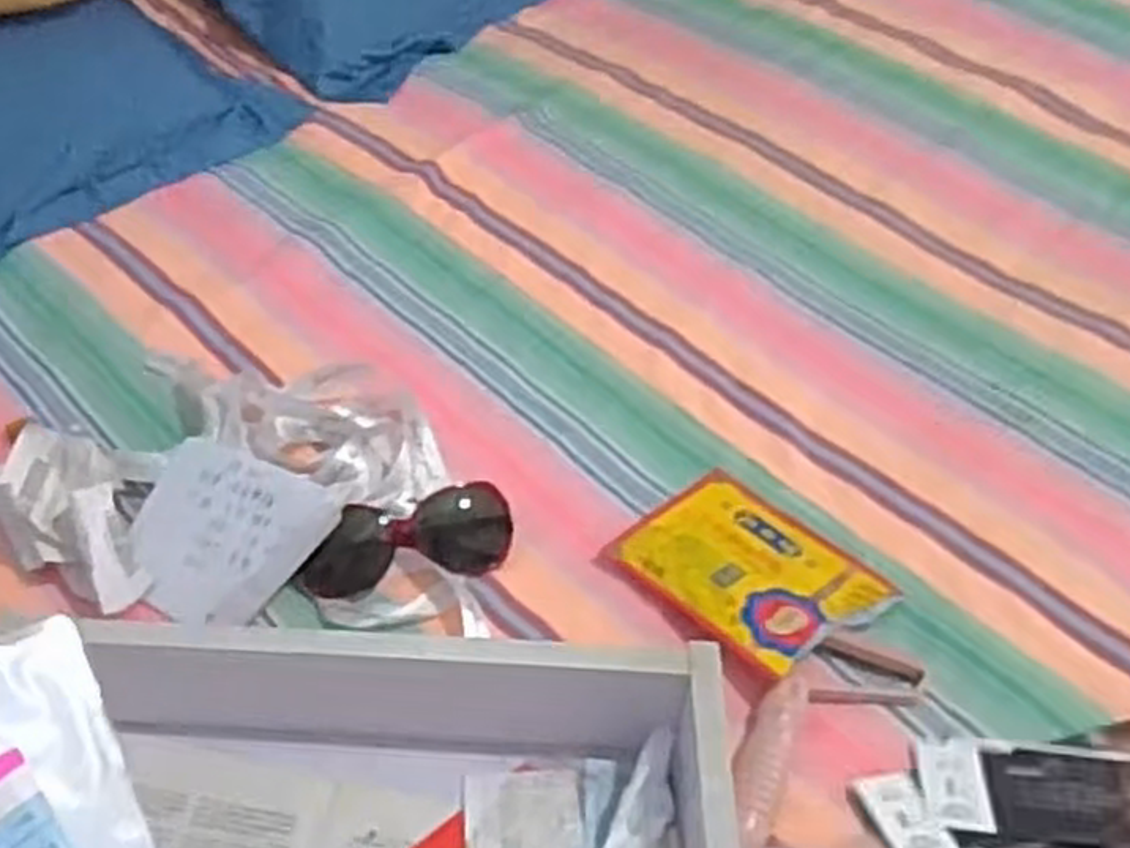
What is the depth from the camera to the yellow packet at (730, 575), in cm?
72.4
